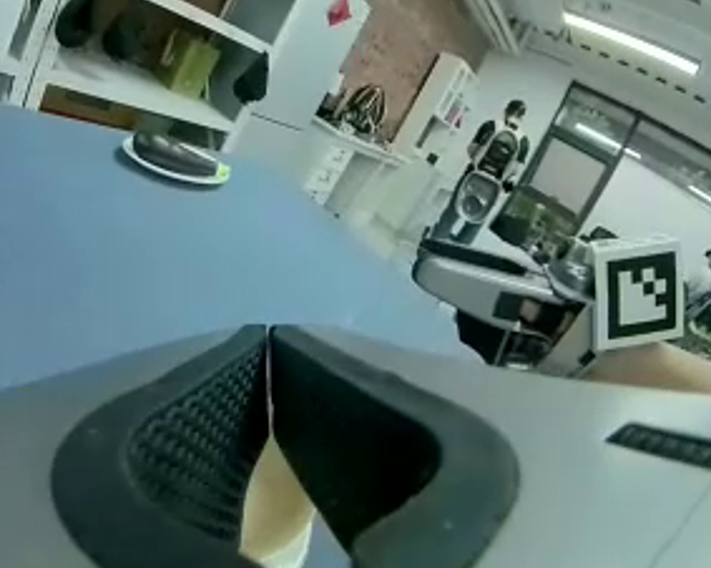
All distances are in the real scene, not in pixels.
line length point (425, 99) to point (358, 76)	107.6 cm.
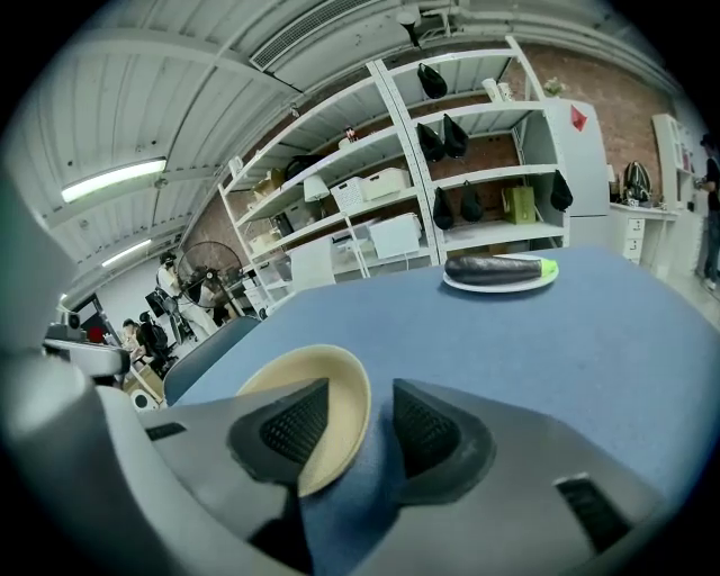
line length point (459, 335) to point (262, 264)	209.8 cm.
